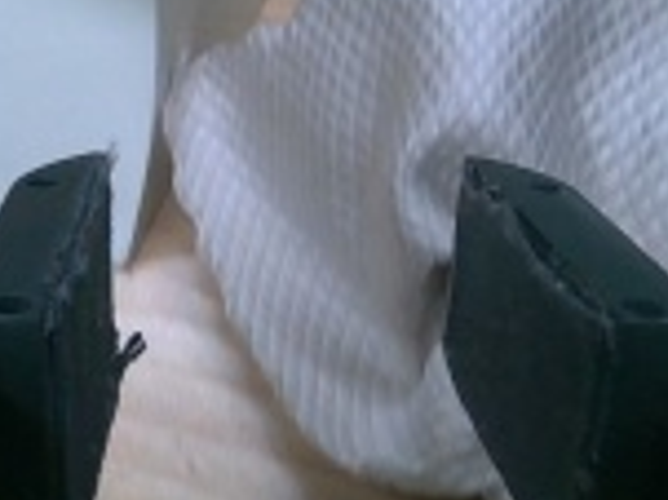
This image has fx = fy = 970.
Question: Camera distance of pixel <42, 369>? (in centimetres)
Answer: As far as I can tell, pixel <42, 369> is 7.3 cm from the camera.

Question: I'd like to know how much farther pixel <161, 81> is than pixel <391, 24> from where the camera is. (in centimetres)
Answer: The depth of pixel <161, 81> exceeds that of pixel <391, 24> by 2.2 cm.

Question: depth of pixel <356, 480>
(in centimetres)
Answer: The depth of pixel <356, 480> is 15.7 cm.

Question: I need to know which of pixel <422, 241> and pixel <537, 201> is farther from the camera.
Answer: From the camera's viewpoint, the farther of pixel <422, 241> and pixel <537, 201> is pixel <422, 241>.

